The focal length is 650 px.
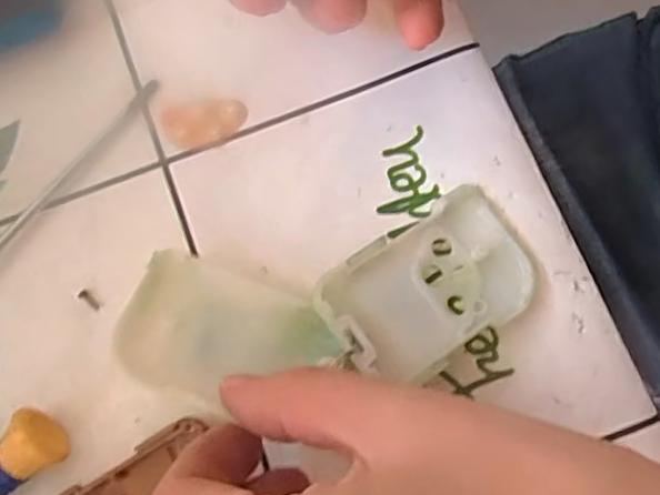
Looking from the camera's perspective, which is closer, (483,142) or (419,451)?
(419,451)

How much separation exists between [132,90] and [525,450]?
156 millimetres

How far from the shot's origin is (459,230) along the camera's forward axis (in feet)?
0.616

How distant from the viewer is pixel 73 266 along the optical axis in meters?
0.194

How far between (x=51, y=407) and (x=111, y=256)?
4.6 cm

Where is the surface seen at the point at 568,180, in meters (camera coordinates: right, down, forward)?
(0.132, -0.037, 0.364)

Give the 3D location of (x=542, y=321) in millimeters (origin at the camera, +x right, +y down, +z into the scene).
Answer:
(60, 21, 183)

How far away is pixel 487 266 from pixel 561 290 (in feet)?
0.072

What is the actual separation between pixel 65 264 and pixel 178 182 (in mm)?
41

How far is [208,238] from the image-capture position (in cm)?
19.5

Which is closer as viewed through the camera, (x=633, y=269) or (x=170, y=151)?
(x=170, y=151)

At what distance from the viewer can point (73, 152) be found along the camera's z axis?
203 millimetres

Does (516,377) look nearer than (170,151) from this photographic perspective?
Yes

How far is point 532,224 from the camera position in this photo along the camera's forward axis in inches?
7.45

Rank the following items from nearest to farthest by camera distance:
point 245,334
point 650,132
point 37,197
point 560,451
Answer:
point 560,451, point 245,334, point 37,197, point 650,132

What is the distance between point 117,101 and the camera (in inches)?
8.08

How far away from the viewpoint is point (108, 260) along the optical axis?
19.4 cm

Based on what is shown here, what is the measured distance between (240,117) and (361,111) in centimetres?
3.7

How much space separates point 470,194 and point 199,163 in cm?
8.2

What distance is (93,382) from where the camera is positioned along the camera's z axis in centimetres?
18.7

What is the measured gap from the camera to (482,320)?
7.09 inches

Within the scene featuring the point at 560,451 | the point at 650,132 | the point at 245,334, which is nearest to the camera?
the point at 560,451

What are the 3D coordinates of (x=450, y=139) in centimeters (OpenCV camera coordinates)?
(3.6, -3.3, 19.7)
